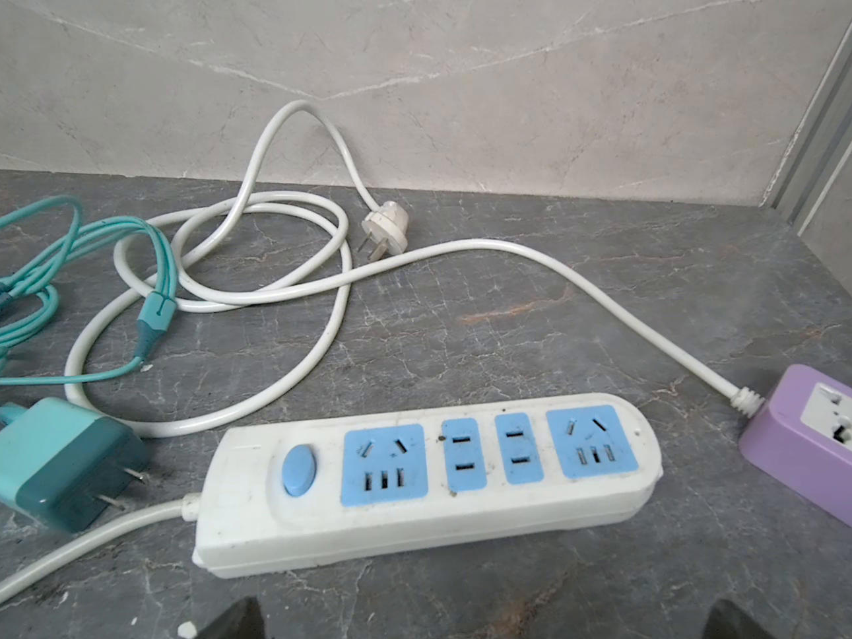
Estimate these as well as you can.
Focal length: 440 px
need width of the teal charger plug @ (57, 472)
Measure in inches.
approximately 2.1 in
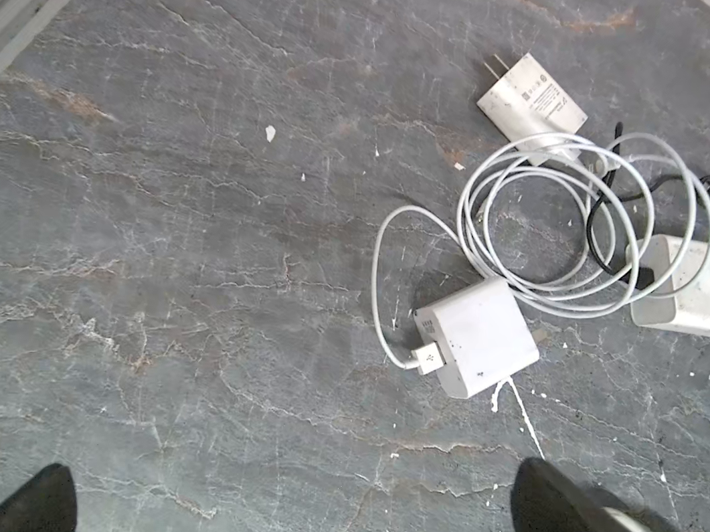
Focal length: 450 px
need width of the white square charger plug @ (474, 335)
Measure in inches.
approximately 2.1 in
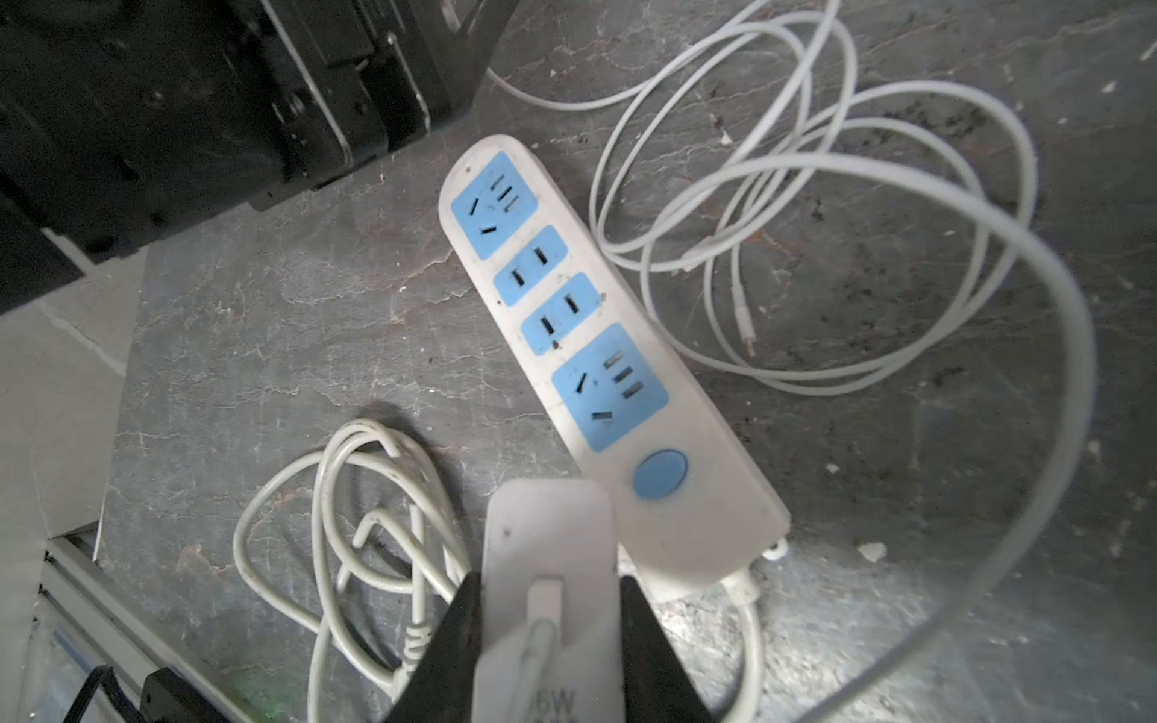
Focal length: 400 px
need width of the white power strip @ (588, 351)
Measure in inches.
approximately 2.0 in
